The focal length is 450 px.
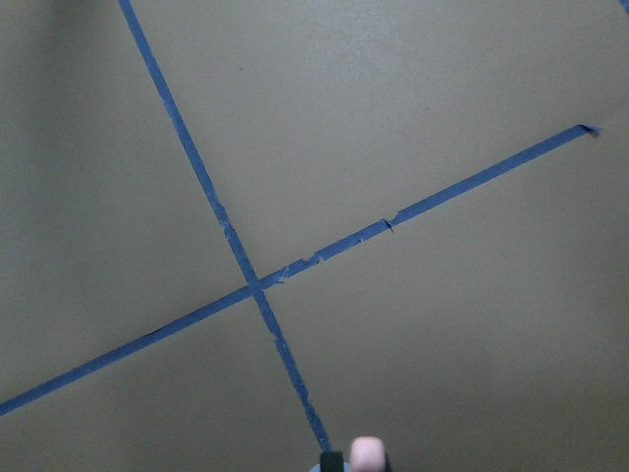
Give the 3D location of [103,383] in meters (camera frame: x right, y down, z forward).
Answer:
(-0.186, 0.131, 0.399)

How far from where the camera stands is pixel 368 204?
15.46 inches

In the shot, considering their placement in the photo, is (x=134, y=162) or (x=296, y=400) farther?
(x=134, y=162)

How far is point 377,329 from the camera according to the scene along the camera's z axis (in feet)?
1.249

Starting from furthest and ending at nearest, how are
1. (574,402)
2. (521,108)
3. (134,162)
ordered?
(134,162) > (521,108) > (574,402)

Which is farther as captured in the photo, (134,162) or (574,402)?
(134,162)

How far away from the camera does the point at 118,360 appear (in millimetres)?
400

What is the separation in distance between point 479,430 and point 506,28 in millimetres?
341

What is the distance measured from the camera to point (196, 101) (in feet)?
1.373

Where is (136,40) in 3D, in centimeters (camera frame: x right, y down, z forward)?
(-17.1, -18.4, 43.1)

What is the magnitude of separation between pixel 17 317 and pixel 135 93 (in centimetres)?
23.2

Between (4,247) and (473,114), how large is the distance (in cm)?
44.2

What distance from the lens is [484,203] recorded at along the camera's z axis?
1.256 feet

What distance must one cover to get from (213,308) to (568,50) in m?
0.378

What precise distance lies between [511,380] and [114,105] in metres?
0.425

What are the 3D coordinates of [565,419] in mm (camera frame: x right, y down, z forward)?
(198, 146, 359)

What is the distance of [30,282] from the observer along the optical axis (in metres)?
0.416

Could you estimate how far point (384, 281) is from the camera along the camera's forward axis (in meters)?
0.384

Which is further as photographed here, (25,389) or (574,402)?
(25,389)

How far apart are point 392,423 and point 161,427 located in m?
0.196

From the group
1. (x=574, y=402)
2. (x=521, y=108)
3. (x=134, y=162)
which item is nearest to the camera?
(x=574, y=402)

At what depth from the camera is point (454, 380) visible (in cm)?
37.1

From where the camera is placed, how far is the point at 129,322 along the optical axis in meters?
0.403
